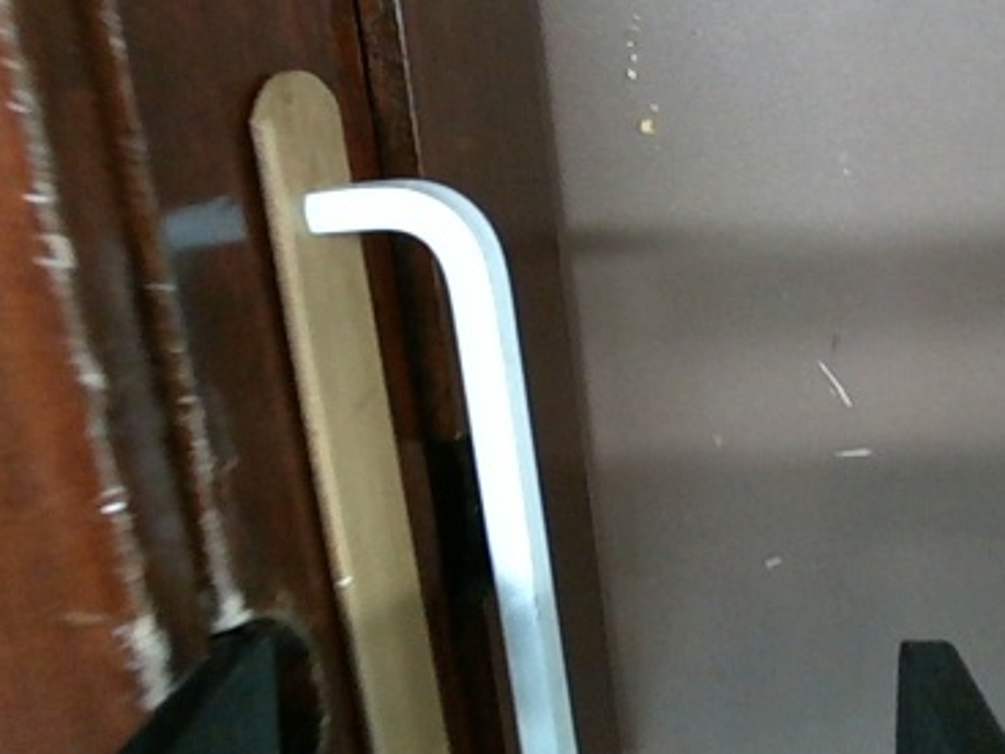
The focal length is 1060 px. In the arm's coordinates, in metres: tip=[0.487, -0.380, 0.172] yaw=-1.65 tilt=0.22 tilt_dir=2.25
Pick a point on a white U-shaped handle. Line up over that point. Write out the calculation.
White U-shaped handle: pixel (424, 211)
Going straight down, the gripper lands at: (715, 328)
Gap right in the picture: about -0.032 m
Gap up in the picture: about 0.067 m
Picture right, in the arm's axes = (cos(yaw), sin(yaw)) = (cos(-1.65), sin(-1.65)) = (-0.079, -0.997)
Picture up, in the arm's axes = (-sin(yaw), cos(yaw)) = (0.997, -0.079)
Move = gap right * picture right + gap up * picture up = -0.032 * (-0.079, -0.997) + 0.067 * (0.997, -0.079) = (0.069, 0.027) m
Target = tip + move = (0.487, -0.380) + (0.069, 0.027) = (0.556, -0.353) m
Distance to move = sqrt(0.069^2 + 0.027^2) = 0.074 m
Lined up before moving (within 0.02 m)? 0.074 >= 0.02, so no
